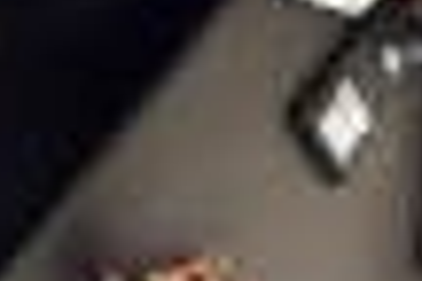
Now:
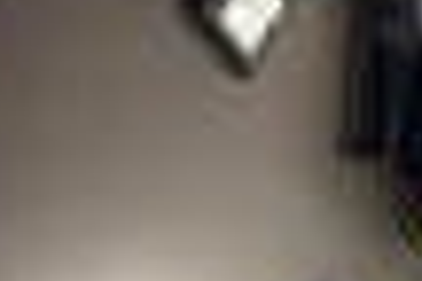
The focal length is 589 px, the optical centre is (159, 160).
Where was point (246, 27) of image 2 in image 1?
[338, 136]
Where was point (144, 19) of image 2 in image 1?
[254, 126]
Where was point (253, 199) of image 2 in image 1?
out of view
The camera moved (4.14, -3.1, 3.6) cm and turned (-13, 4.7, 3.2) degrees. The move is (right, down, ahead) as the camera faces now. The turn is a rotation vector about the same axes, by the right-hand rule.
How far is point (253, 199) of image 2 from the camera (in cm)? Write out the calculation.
Same point in image 1: out of view, so can't triangulate
Depth by eye ≈ 53.6 cm
